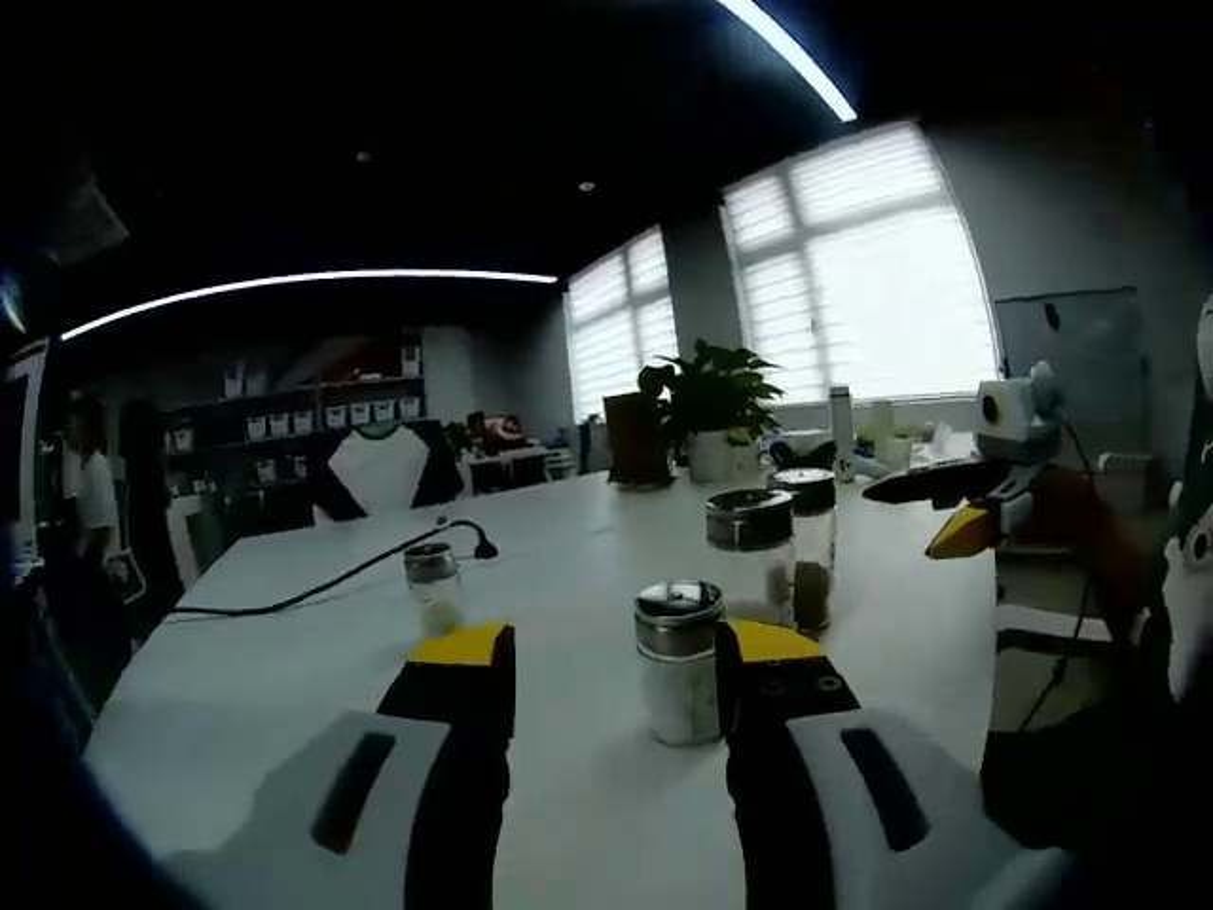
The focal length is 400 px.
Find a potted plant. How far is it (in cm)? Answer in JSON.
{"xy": [713, 397], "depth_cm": 96.9}
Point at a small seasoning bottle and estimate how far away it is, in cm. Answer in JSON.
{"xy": [431, 569], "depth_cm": 28.0}
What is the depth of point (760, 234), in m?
2.404
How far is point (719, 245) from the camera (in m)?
2.658
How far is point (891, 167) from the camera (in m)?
1.518
